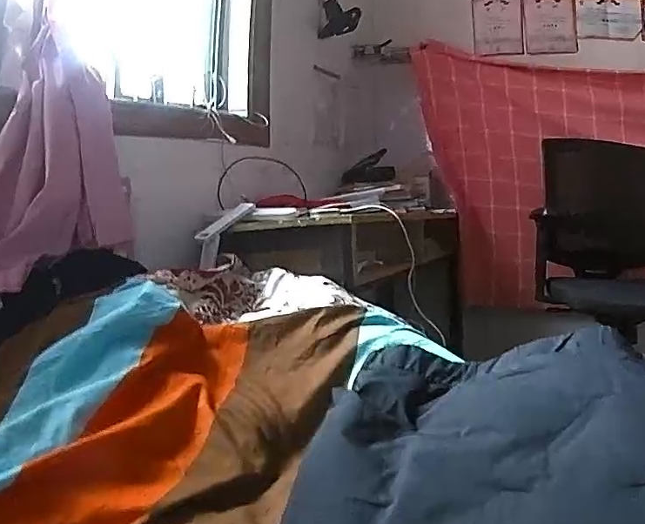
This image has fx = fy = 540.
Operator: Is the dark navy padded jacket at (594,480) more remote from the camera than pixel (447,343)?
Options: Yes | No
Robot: No
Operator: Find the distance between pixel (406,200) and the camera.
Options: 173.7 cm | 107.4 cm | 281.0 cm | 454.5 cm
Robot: 173.7 cm
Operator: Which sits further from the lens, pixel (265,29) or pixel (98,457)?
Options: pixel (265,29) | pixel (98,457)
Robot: pixel (265,29)
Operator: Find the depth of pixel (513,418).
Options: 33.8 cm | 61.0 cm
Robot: 33.8 cm
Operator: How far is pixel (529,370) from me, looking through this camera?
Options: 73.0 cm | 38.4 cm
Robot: 38.4 cm
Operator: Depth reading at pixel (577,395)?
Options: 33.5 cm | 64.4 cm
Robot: 33.5 cm
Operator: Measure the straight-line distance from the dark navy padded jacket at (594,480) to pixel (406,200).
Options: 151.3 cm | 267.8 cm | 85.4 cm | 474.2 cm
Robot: 151.3 cm
